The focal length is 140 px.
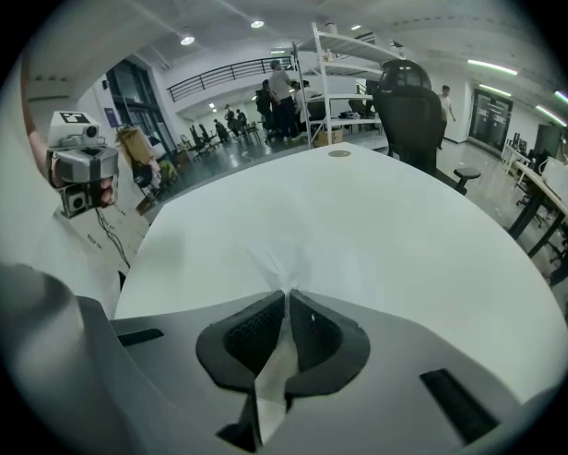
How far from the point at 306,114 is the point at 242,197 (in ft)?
7.979

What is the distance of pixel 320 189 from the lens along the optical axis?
21.3cm

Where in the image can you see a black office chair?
(408, 104)

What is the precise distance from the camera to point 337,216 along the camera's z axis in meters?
0.164

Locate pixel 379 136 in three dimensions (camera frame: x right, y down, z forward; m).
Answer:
(2.091, -1.999, 2.347)

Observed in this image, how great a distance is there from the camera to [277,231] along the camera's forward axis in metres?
0.168

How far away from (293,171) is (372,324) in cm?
28.4

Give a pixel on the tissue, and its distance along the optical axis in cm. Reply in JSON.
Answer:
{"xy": [278, 263], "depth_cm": 13.6}

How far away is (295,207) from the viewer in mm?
194

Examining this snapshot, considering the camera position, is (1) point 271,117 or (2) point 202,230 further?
(1) point 271,117

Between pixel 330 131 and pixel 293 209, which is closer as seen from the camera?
pixel 293 209

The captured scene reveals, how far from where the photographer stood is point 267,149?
8.967ft

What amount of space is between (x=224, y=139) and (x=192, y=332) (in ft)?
16.362

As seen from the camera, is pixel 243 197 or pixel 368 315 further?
pixel 243 197

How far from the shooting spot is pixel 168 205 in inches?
12.92

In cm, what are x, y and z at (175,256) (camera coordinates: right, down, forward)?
(-16.0, 4.3, 17.5)

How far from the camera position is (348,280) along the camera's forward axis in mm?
109

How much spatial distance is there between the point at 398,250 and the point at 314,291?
0.301ft

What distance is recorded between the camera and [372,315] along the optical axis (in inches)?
3.77
